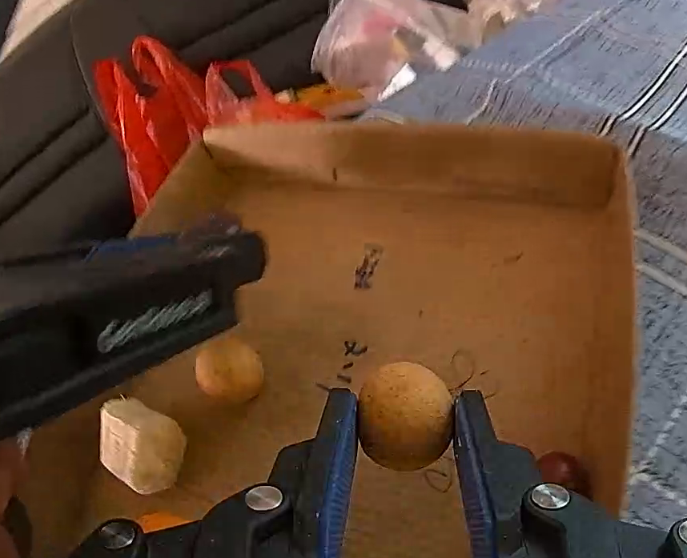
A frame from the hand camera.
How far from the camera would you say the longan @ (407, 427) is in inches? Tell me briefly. Maybe 4.2 inches.
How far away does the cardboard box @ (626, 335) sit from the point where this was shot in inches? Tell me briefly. I'd estimate 4.9 inches.
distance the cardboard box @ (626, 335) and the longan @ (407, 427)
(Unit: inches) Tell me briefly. Best guess: 2.8 inches.
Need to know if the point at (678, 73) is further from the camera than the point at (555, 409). yes
